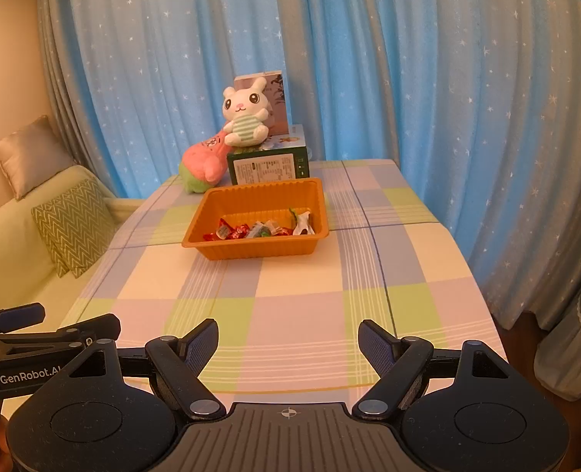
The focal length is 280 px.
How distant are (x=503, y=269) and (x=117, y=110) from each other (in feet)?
6.575

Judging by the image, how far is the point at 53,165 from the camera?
1137mm

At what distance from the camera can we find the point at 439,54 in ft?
2.258

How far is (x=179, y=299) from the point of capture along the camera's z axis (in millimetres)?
486

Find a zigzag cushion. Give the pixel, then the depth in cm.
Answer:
(74, 226), 109.8 cm

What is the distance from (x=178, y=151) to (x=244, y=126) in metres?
0.668

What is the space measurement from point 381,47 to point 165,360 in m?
0.908

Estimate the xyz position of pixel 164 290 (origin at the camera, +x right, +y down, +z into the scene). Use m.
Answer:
(-0.242, 0.103, 0.507)

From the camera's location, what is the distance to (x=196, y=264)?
564mm

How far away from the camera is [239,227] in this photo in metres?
0.595

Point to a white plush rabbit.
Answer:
[245, 118]

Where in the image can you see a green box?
(270, 166)

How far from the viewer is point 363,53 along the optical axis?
77.2 cm

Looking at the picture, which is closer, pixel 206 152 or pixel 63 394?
pixel 63 394

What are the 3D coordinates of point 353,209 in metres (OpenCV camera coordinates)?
(0.148, -0.064, 0.665)

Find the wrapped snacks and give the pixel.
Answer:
[259, 230]

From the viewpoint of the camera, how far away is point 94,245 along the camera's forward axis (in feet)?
3.922

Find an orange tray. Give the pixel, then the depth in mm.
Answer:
(257, 249), 533 mm

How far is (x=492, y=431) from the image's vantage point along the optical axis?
0.038 metres

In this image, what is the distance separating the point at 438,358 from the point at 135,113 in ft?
4.885

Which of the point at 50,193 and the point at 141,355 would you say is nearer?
the point at 141,355

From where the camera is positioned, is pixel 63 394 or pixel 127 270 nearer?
pixel 63 394
